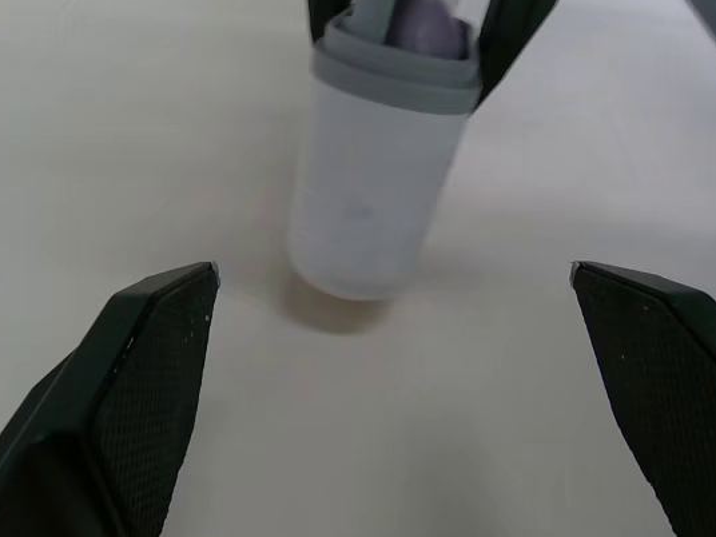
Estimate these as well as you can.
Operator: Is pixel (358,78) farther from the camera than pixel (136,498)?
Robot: Yes
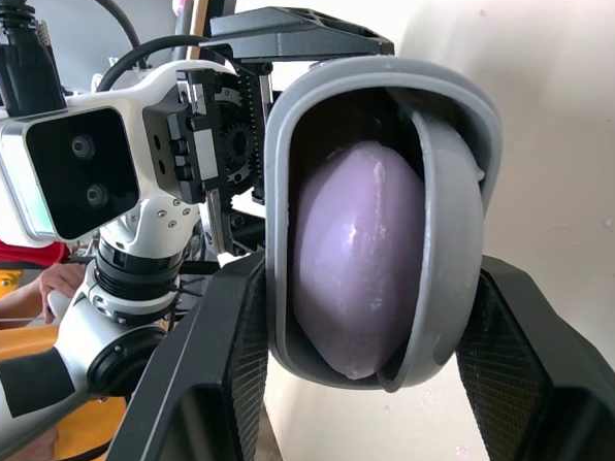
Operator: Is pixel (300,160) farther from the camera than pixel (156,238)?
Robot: No
